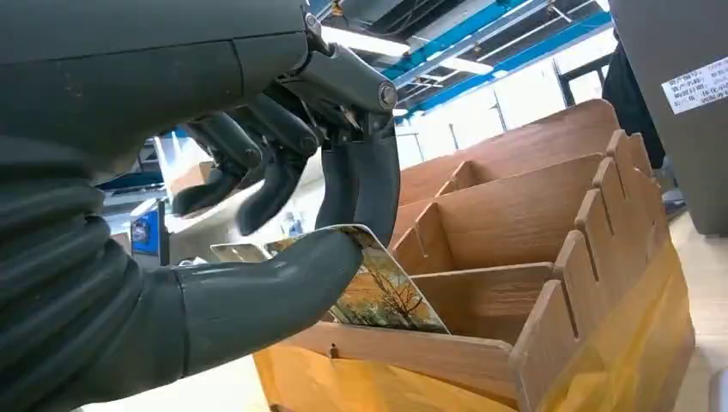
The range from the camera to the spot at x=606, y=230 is 14.4 centimeters.
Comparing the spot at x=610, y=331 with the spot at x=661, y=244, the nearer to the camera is the spot at x=610, y=331.
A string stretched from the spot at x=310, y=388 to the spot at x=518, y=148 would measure 19.3 centimeters.
